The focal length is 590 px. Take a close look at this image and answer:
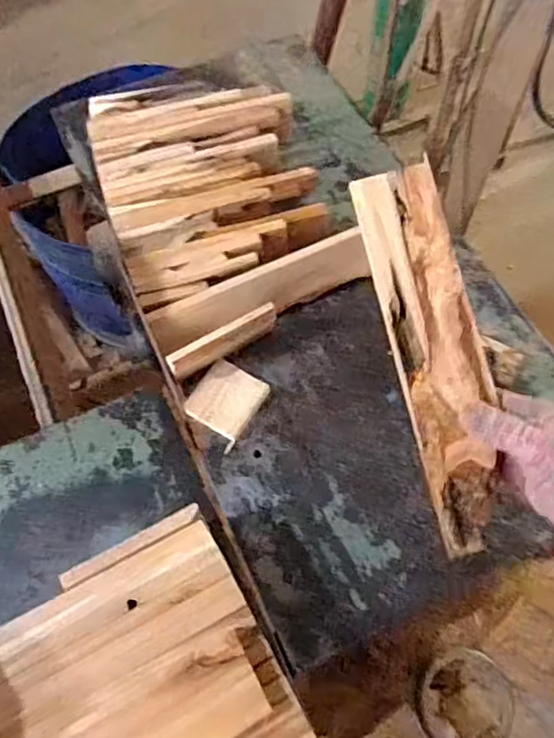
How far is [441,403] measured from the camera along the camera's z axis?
0.47 metres

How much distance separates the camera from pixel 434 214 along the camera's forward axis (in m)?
0.49

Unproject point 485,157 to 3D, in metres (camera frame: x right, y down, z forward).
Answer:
(0.542, -0.549, 1.529)

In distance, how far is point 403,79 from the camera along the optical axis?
5.254 ft

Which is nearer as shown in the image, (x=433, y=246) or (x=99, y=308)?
(x=433, y=246)

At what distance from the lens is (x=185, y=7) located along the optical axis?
79.89 inches

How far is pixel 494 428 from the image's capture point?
0.45m

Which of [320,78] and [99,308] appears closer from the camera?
[320,78]

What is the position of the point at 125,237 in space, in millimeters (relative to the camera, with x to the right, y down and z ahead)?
(-177, -153, 686)

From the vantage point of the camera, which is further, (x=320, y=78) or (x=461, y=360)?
(x=320, y=78)

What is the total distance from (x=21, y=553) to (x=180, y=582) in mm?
189

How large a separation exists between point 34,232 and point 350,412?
98.4 centimetres

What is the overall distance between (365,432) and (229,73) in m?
0.60

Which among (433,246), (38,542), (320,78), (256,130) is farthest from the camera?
(320,78)

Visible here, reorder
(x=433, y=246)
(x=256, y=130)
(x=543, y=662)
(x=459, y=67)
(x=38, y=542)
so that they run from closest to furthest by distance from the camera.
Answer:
(x=433, y=246)
(x=38, y=542)
(x=256, y=130)
(x=543, y=662)
(x=459, y=67)

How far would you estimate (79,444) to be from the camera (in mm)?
633

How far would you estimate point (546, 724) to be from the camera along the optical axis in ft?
3.89

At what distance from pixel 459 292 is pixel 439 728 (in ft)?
1.37

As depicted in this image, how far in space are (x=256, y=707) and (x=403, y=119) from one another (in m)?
1.95

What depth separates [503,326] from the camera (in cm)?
70.6

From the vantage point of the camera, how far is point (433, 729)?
565mm

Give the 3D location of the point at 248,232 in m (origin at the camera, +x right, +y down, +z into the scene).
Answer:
(-0.033, -0.159, 0.684)

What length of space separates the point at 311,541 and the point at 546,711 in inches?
37.56
